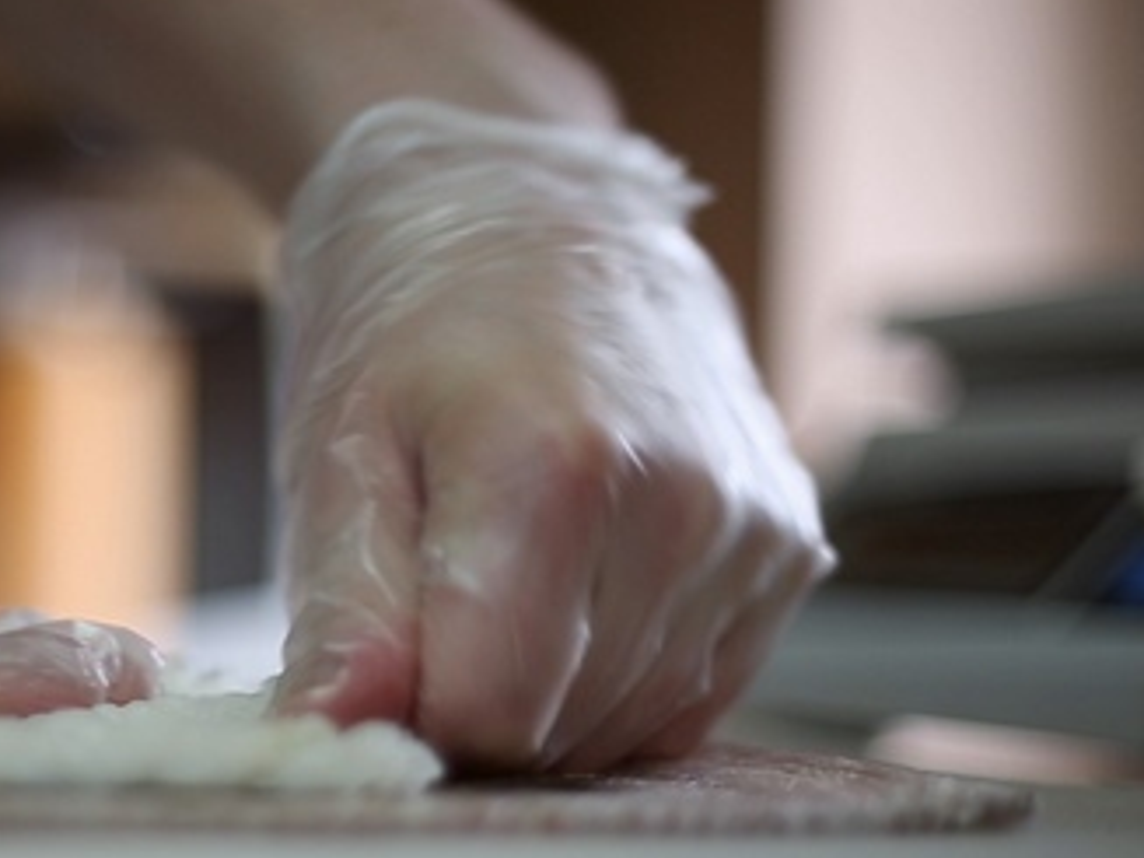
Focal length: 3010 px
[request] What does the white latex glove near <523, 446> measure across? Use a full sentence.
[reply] Edge to edge, the white latex glove near <523, 446> spans 92 mm.
